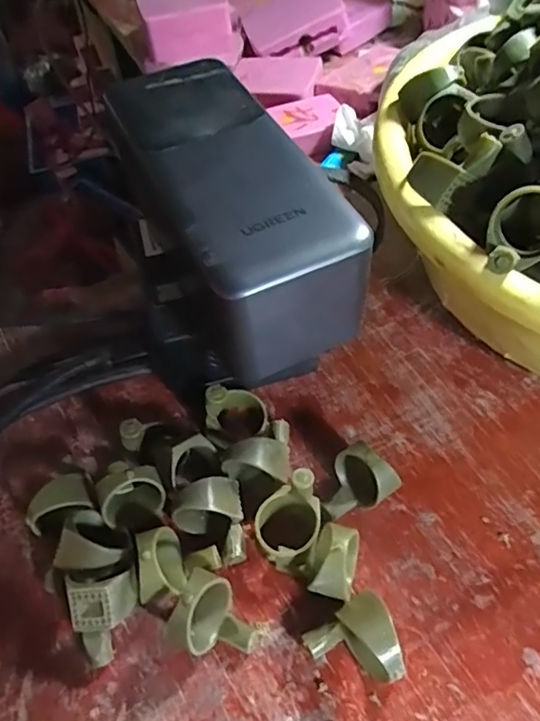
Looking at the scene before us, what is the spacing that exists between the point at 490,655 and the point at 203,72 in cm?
24.2

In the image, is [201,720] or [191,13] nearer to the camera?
[201,720]

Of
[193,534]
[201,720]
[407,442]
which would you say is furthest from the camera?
[407,442]

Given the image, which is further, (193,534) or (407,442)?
(407,442)

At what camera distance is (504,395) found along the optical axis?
0.789 feet

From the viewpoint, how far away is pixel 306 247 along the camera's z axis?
0.536ft

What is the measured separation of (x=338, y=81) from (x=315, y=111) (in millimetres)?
42

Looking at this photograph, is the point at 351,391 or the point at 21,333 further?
the point at 21,333

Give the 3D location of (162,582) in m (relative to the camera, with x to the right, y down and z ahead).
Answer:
(-0.036, 0.075, 0.183)

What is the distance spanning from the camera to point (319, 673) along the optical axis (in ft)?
0.601

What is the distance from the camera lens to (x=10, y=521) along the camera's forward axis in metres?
0.220

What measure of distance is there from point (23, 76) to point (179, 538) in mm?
1952

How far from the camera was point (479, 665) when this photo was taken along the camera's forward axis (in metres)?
0.182

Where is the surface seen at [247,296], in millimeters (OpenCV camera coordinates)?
(-7, -19, 157)

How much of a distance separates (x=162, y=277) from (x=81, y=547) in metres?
0.109

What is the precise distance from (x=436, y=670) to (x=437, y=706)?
1.0 cm

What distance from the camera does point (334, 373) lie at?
252 millimetres

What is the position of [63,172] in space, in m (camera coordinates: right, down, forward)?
(-0.552, -0.501, 1.456)

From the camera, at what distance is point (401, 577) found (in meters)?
0.199

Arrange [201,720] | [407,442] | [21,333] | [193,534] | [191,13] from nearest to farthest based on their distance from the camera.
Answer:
[201,720], [193,534], [407,442], [21,333], [191,13]

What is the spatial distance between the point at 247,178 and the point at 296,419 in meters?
0.107

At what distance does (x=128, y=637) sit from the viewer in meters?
0.192

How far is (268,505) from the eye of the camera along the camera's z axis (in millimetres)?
203
